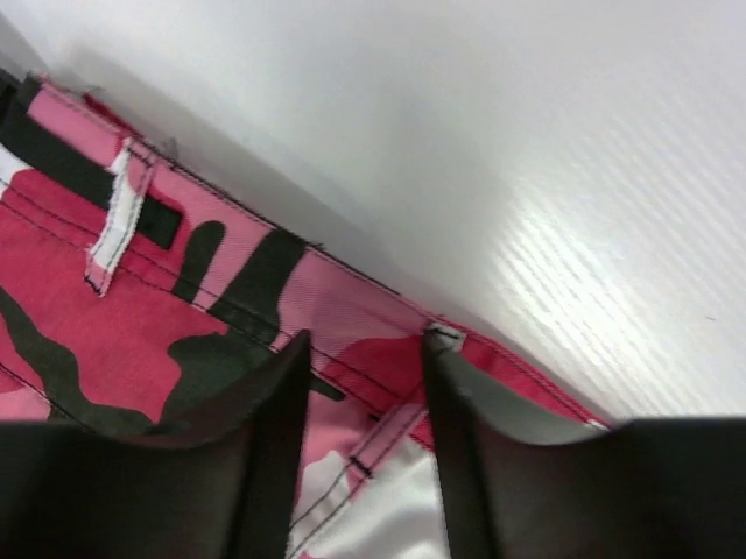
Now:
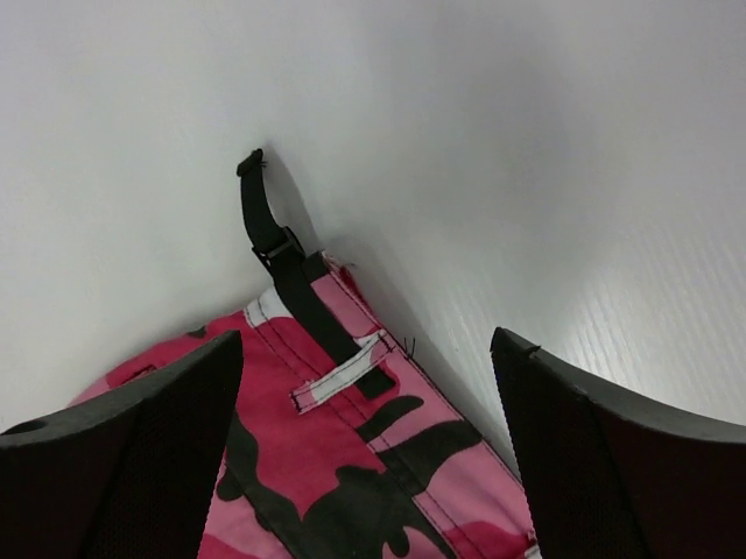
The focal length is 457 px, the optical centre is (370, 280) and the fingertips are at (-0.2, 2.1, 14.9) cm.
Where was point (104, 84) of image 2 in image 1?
out of view
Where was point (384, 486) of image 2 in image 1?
[233, 347]
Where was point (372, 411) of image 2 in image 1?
[177, 262]
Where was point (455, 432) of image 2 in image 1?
[279, 249]
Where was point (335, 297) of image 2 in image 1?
[58, 116]
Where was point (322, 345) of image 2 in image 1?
[78, 191]
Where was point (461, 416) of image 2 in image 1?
[271, 225]
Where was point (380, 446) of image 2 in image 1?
[208, 301]
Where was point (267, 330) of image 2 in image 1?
[13, 198]
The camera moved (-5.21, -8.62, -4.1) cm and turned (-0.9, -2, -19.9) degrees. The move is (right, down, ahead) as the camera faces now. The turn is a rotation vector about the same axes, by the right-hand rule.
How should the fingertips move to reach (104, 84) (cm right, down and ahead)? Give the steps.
Match in image 1: out of view, so can't triangulate
Depth by eye ≈ 21.4 cm
Right of the camera ≈ -12.7 cm
Down from the camera ≈ -9.3 cm
Offset = (right, down, depth) − fingertips = (-12.7, -9.3, 21.4) − (-0.2, 2.1, 14.9) = (-12.5, -11.4, 6.5) cm
Between the fingers? no
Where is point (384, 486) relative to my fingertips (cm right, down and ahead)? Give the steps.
Match in image 1: (233, 347)
Lens distortion: small
Corrected for the turn = (233, 347) rotated by (0.9, 2, 19.9) degrees = (237, 292)
Shift in y = 292 − 486 = -194 px
Pixels from centre = 292 − 280 = 12 px
Depth = (focal length × move down − pixels from centre × move ahead) ÷ shift = (457 × (-8.62) − 12 × (-4.1)) ÷ (-194) = (-3939.34 − (-49.2)) ÷ (-194) = -3890.14 ÷ (-194) = 20.1 cm
Right of the camera = (x − centre x) × depth ÷ focal length = (384 − 370) × 20.1 ÷ 457 = 0.6 cm
Down from the camera = (y − centre y) × depth ÷ focal length = (486 − 280) × 20.1 ÷ 457 = 9.1 cm
Offset = (right, down, depth) − fingertips = (0.6, 9.1, 20.1) − (-0.2, 2.1, 14.9) = (0.8, 7.0, 5.2) cm
Between the fingers? no
